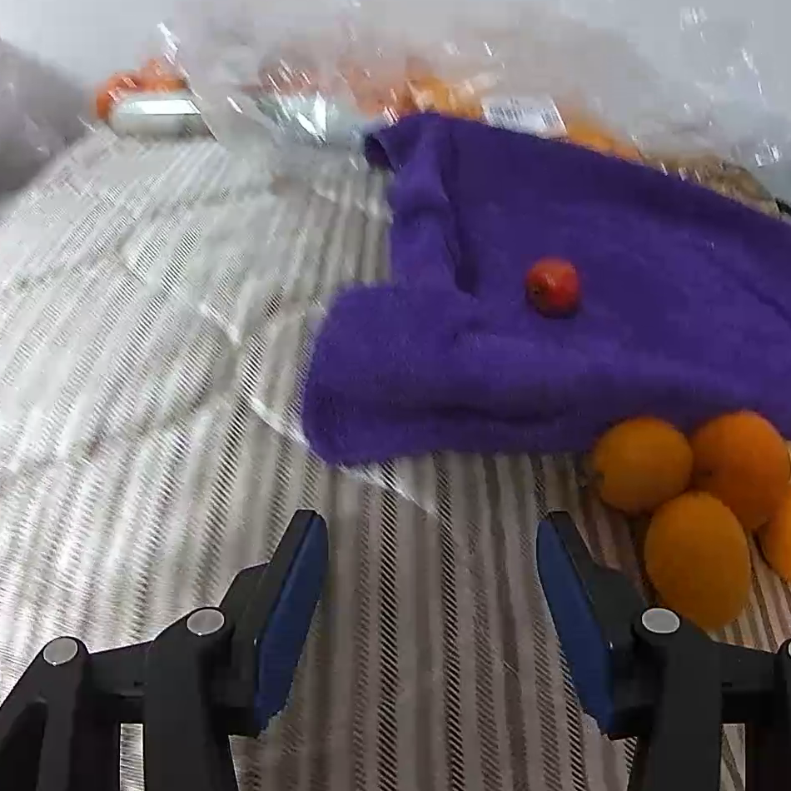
the striped bedcover at (82, 444) is the destination; in depth from the camera, the small red fruit at (554, 281) goes closer
The vertical direction in the picture that takes the small red fruit at (554, 281) to the striped bedcover at (82, 444) is down.
Judged by distance to the camera, the striped bedcover at (82, 444) versus the purple towel at (711, 308) is closer.
The striped bedcover at (82, 444), as compared with the small red fruit at (554, 281), is found further to the left in the image.
